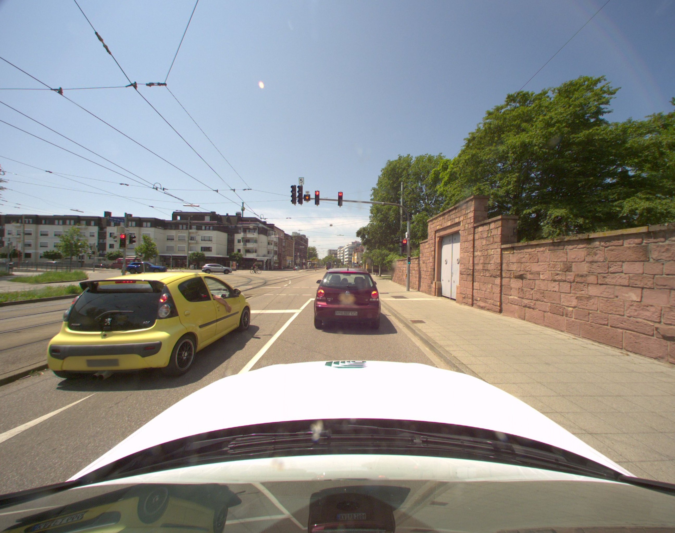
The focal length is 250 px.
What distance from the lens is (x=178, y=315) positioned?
3.65 m

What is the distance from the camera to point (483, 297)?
8187mm

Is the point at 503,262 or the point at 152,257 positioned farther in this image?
the point at 152,257

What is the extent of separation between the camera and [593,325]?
4.61 m

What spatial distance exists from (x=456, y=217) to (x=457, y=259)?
5.74 ft

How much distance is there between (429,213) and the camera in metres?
24.3

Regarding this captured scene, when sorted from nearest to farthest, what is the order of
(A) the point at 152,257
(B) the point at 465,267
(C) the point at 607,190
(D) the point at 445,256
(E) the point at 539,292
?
(E) the point at 539,292, (B) the point at 465,267, (D) the point at 445,256, (C) the point at 607,190, (A) the point at 152,257

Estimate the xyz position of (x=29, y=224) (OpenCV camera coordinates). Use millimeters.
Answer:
(-76770, -9807, 61941)

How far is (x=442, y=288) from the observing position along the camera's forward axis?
481 inches

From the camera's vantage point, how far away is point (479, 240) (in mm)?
8468

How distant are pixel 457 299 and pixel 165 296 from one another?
31.2 feet

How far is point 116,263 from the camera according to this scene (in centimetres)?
5359

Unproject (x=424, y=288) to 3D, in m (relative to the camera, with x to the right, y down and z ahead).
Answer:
(4.60, 1.32, 14.18)

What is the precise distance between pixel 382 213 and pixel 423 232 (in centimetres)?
504

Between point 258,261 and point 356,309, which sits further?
point 258,261

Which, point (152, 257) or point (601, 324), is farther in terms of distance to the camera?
point (152, 257)

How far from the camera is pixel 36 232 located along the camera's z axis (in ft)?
204

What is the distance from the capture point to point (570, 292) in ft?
16.7

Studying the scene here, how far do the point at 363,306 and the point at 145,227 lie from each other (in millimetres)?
75925

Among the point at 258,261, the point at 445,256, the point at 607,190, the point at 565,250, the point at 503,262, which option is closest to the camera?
the point at 565,250

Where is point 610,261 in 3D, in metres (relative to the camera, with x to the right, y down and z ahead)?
(4.64, -0.06, 4.37)

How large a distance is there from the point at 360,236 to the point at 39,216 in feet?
278

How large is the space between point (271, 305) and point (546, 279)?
27.7ft
